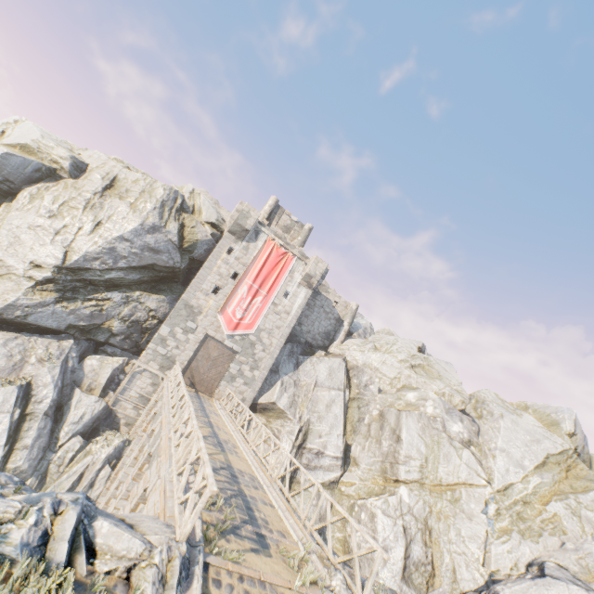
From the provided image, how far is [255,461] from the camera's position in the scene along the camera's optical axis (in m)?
12.5

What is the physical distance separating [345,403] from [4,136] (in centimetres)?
3481

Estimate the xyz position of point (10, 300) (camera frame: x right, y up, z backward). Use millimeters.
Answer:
(-17007, -193, -17641)

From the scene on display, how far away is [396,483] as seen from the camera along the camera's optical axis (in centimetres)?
2055

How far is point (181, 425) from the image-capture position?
9.49m

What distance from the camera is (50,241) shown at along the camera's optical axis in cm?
1939

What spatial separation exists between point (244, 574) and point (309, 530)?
11.5 ft

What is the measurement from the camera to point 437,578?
16.6 m

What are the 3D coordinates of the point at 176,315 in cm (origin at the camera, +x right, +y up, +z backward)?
(-901, -136, -2227)

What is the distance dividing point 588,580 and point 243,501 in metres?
18.6

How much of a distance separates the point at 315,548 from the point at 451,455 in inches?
683

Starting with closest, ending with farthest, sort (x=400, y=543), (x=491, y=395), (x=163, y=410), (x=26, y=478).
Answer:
(x=163, y=410)
(x=26, y=478)
(x=400, y=543)
(x=491, y=395)

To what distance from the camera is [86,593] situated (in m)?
3.73

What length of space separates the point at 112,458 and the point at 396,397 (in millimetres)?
21677

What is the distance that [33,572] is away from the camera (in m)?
3.52

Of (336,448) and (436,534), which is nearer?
(436,534)

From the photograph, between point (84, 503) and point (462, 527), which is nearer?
point (84, 503)

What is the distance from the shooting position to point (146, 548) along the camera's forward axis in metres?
4.56

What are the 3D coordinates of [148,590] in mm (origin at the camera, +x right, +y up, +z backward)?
(-2038, -4018, -4062)

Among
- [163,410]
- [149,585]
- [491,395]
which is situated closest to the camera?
[149,585]

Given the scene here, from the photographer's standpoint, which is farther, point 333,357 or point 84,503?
point 333,357

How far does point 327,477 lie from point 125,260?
2162cm

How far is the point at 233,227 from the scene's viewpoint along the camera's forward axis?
2427 centimetres
